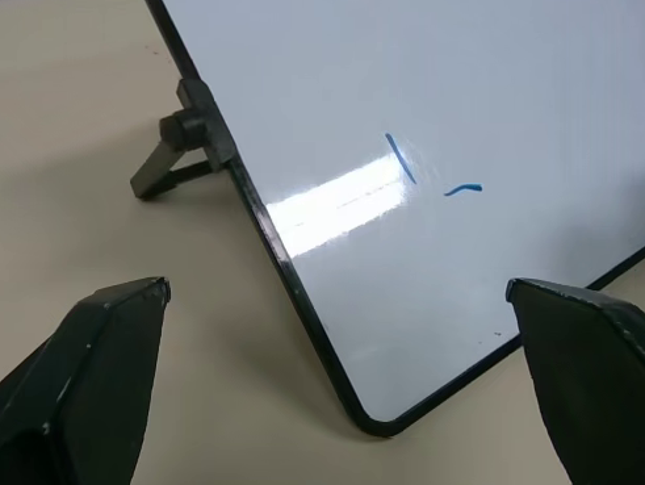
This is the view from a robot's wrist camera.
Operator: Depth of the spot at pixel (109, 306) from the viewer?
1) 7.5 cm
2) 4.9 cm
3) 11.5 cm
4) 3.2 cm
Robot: 1)
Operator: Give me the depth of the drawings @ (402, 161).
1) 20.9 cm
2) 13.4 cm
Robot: 1)
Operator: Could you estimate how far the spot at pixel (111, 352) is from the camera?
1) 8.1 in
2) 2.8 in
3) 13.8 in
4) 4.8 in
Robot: 2)
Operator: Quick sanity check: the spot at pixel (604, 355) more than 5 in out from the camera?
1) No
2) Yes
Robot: 1)
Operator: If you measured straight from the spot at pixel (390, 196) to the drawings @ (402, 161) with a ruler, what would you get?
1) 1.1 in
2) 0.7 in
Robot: 2)
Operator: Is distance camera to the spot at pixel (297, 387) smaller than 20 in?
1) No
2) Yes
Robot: 2)
